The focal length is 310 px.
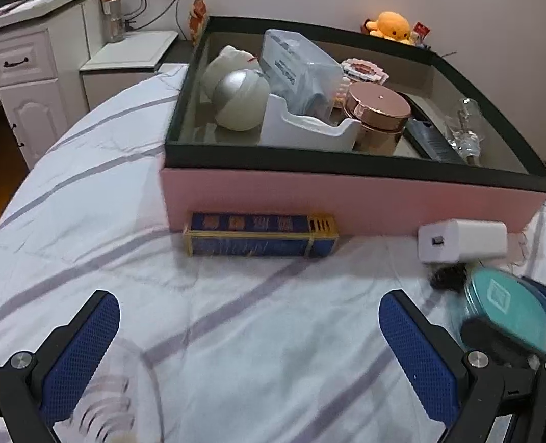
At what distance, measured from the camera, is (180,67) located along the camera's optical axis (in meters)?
0.303

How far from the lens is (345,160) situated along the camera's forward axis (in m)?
0.144

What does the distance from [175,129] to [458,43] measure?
1.669 m

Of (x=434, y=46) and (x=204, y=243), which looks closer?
(x=204, y=243)

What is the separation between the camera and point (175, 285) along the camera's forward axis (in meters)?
0.147

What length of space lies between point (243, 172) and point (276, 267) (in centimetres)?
5.3

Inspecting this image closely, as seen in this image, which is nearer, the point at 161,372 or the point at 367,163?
the point at 161,372

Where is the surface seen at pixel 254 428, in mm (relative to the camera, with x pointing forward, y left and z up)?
(109, 6, -86)

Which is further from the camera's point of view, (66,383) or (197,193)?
(197,193)

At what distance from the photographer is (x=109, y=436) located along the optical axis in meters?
0.094

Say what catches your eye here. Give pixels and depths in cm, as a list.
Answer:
- blue-and-gold box (260, 235): 15.7 cm

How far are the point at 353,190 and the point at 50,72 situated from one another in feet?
3.401

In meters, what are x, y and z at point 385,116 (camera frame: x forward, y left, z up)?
(0.182, -0.072, 0.065)

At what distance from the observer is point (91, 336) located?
8.3 centimetres

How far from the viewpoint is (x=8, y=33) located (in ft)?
1.881

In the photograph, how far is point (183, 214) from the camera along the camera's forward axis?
16.0 centimetres

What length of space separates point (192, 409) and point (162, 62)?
115.4 centimetres

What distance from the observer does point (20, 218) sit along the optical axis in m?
0.153
